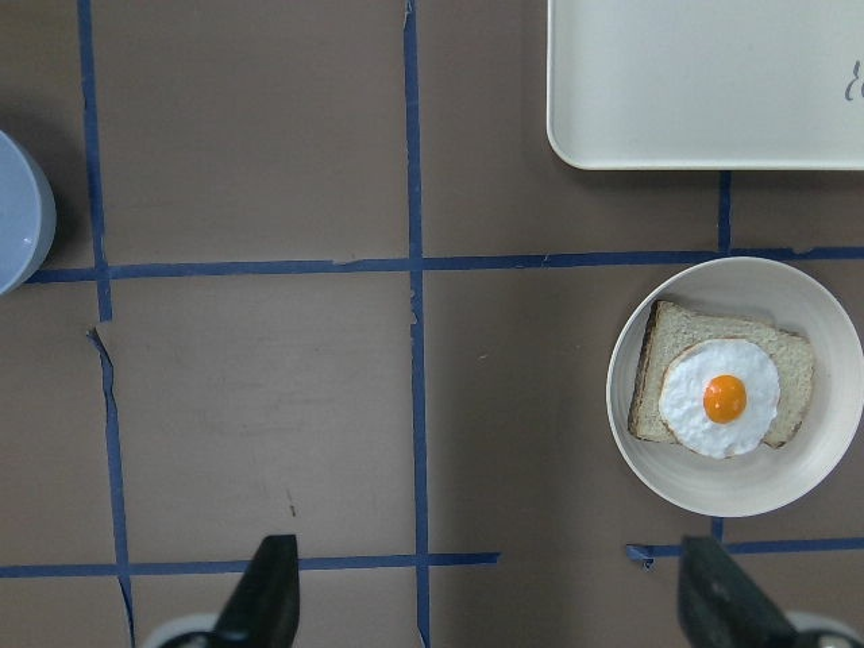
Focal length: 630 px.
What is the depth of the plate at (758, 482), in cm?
48.6
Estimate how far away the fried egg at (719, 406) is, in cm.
48.2
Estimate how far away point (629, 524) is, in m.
0.506
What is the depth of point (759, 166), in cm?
47.3
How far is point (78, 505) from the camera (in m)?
0.495
